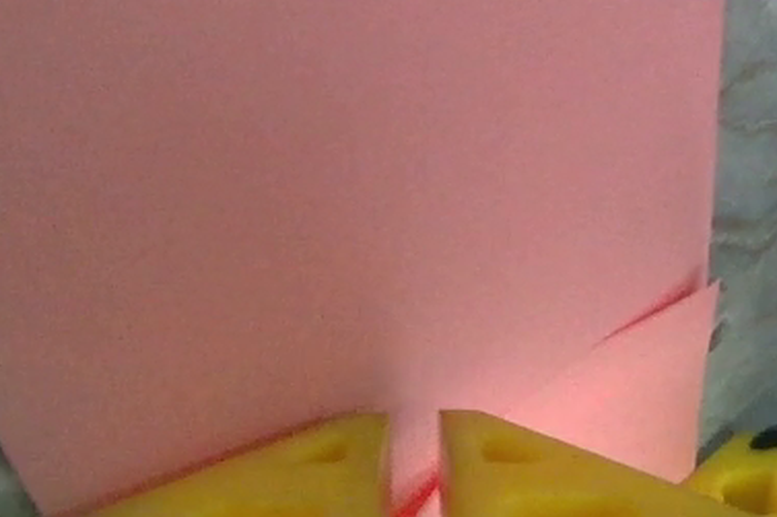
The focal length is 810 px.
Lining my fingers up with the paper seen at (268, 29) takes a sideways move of 13 millimeters to the left.
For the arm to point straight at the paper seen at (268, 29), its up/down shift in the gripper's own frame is 51 millimeters up.
